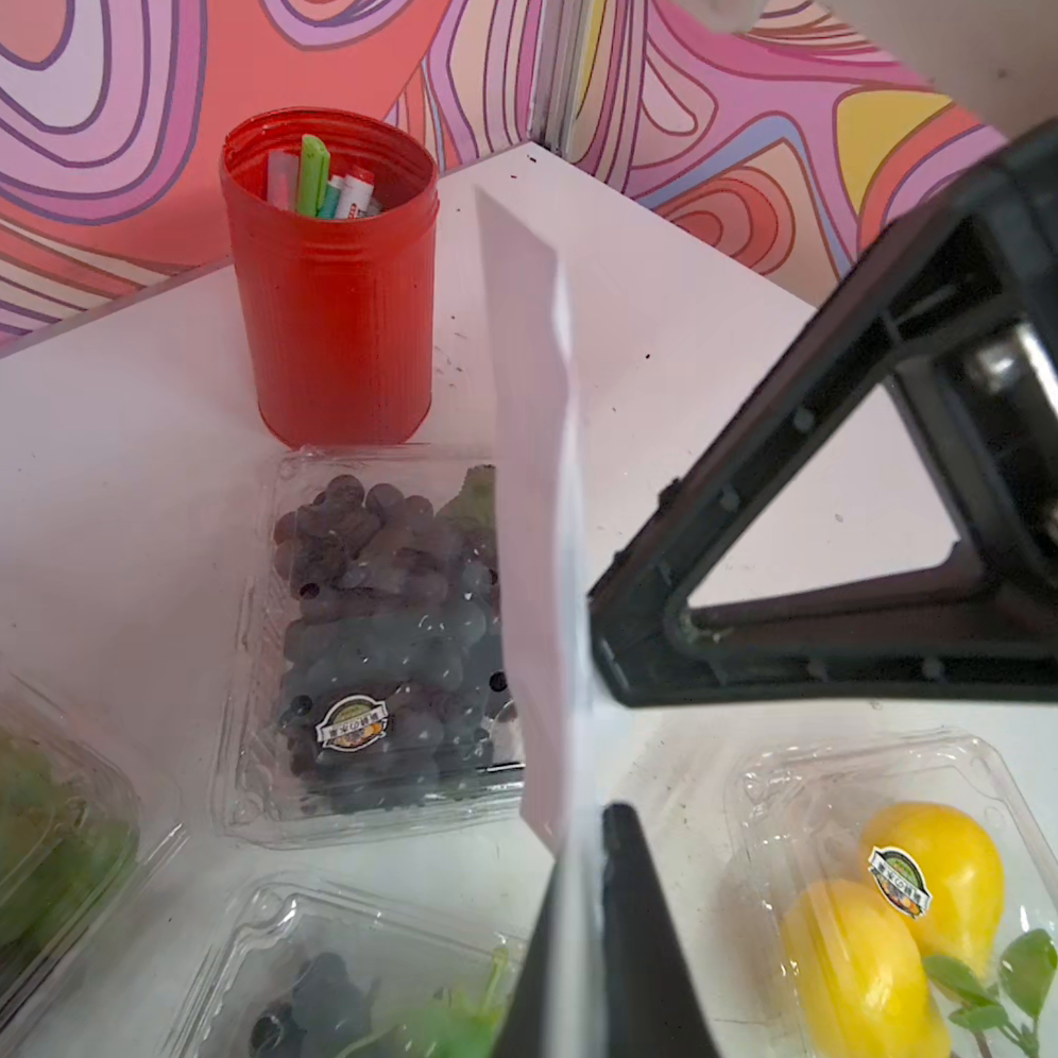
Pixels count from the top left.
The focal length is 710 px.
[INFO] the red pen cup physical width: 4 in.
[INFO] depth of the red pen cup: 15 in.
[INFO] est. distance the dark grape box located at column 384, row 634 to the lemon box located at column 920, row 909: 9 in.
